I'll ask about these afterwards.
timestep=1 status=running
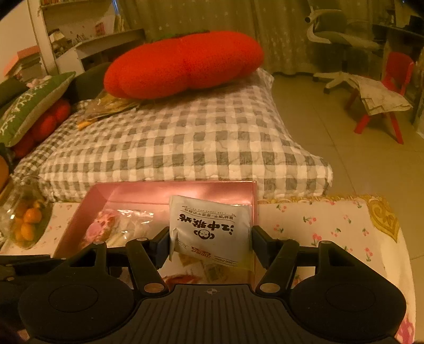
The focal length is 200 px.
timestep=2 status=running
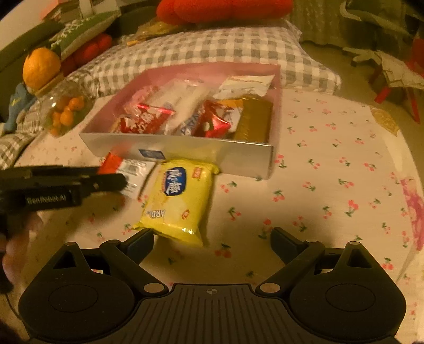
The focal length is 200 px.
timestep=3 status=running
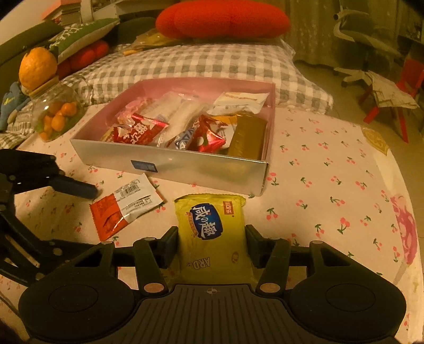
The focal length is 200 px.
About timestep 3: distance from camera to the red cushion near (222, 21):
33.3 centimetres
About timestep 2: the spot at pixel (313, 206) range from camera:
16.4 centimetres
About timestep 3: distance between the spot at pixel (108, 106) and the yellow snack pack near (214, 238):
27.8 centimetres
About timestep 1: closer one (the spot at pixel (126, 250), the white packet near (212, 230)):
the spot at pixel (126, 250)
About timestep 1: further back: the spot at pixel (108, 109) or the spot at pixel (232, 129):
the spot at pixel (108, 109)
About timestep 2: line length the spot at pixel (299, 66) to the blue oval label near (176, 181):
28.4 centimetres
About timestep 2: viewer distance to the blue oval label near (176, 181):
17.8 centimetres
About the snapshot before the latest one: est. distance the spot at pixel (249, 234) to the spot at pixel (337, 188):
10.2 centimetres
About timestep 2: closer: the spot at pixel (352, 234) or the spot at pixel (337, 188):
the spot at pixel (352, 234)
